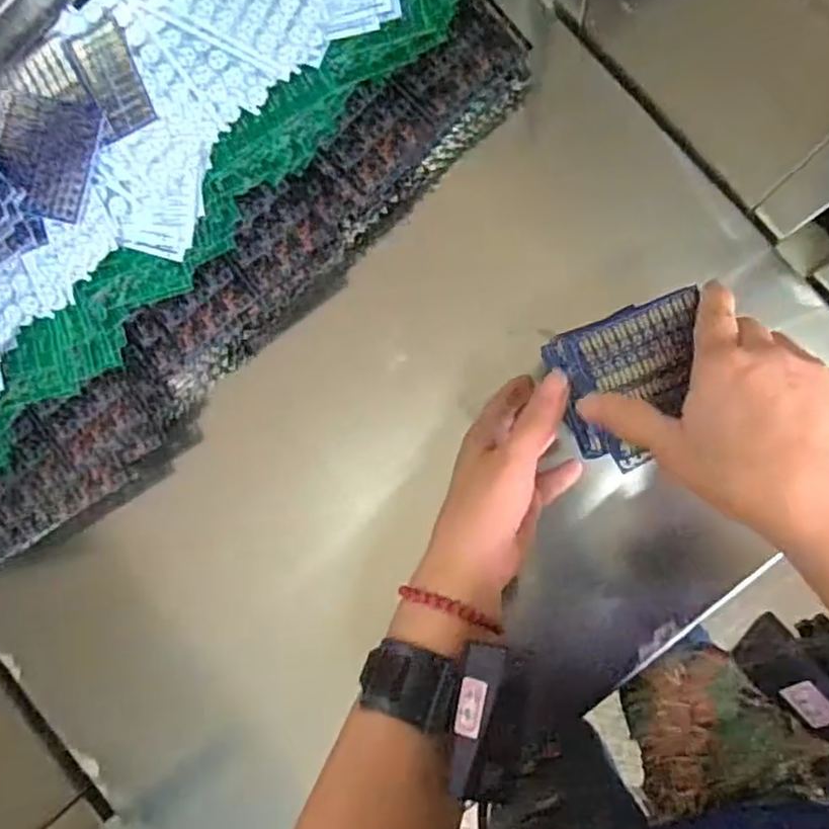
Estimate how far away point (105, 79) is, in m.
0.435
